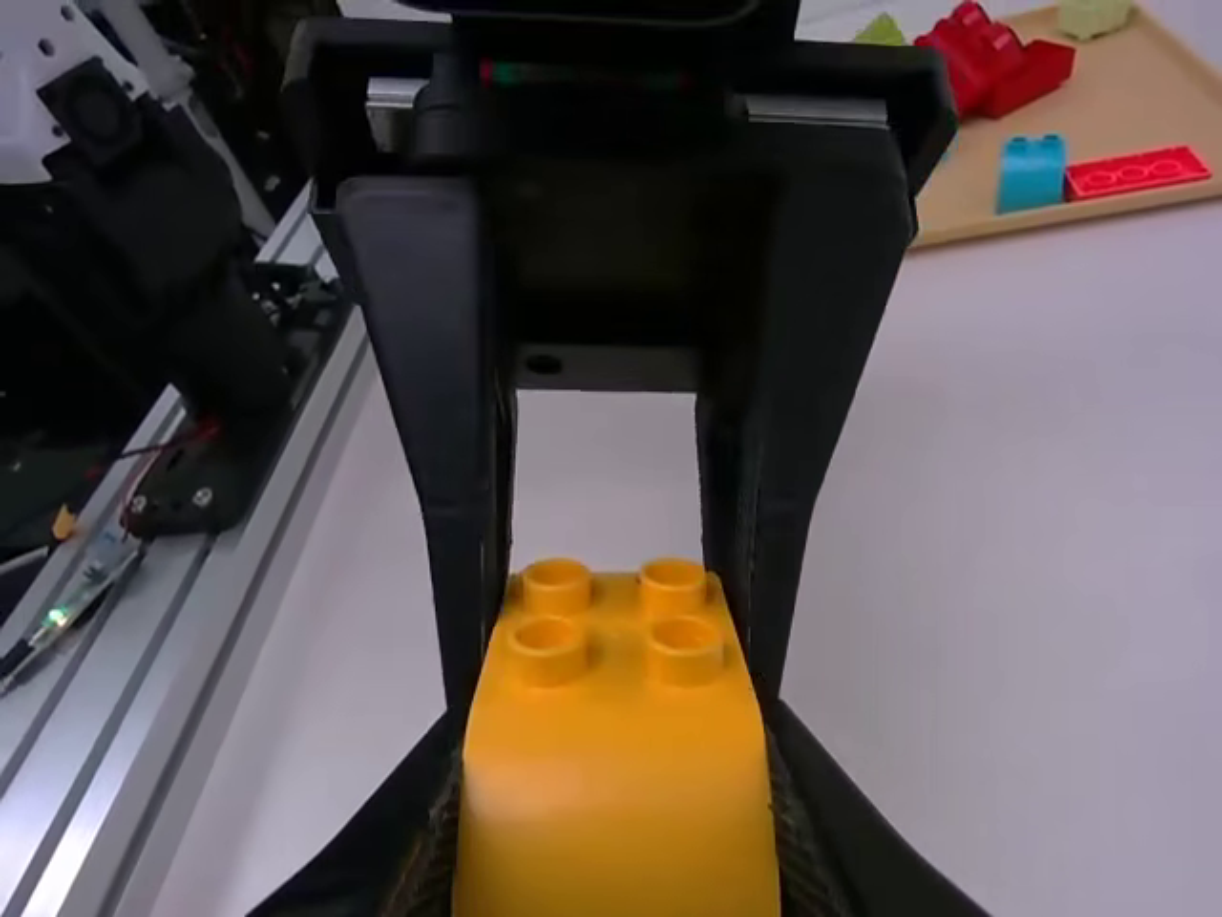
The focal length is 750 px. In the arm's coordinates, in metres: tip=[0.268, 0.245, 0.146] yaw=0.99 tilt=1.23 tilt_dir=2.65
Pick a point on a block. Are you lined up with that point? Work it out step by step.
Block: at (615, 812)
Spot straight below the gripper: (618, 742)
Gap right in the picture ≈ 0.003 m
Gap up in the picture ≈ -0.014 m
Picture right, in the arm's axes = (cos(yaw), sin(yaw)) = (cos(0.99), sin(0.99)) = (0.549, 0.836)
Picture up, in the arm's axes = (-sin(yaw), cos(yaw)) = (-0.836, 0.549)
Move = gap right × picture right + gap up × picture up = 0.003 × (0.549, 0.836) + (-0.014) × (-0.836, 0.549) = (0.013, -0.005) m
Target = tip + move = (0.268, 0.245) + (0.013, -0.005) = (0.281, 0.240) m
Distance to move = √(0.013² + (-0.005)²) = 0.014 m
Lined up (within 0.02 m)? 0.014 < 0.02, so yes
